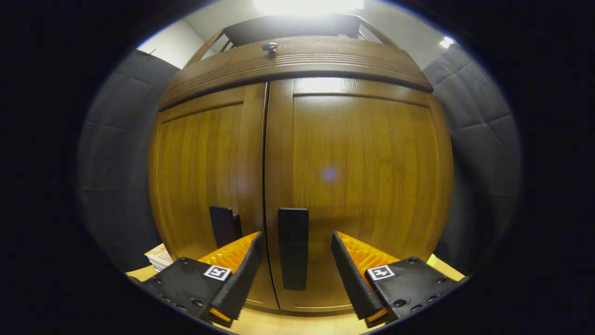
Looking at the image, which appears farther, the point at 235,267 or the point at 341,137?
the point at 341,137

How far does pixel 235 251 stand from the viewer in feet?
0.33

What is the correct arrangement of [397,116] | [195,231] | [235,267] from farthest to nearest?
[195,231] > [397,116] > [235,267]

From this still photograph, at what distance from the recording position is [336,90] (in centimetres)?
16.0

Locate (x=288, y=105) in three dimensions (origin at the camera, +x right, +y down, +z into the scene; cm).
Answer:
(-1.2, -9.0, 16.7)

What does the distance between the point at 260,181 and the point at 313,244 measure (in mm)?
112

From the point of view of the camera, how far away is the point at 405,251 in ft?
0.49

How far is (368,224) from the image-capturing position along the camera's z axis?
0.516 ft

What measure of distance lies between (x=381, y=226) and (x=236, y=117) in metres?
0.25

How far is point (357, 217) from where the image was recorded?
0.16 meters

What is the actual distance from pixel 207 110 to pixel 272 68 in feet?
0.40

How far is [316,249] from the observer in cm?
16.5

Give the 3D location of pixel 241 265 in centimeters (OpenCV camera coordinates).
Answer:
(-3.9, 7.5, 7.9)

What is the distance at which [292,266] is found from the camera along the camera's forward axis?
5.84 inches

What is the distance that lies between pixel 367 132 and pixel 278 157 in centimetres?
11.0

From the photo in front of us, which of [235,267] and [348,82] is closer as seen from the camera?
[235,267]

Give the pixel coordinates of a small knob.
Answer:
[269,46]

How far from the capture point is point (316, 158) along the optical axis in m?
0.17
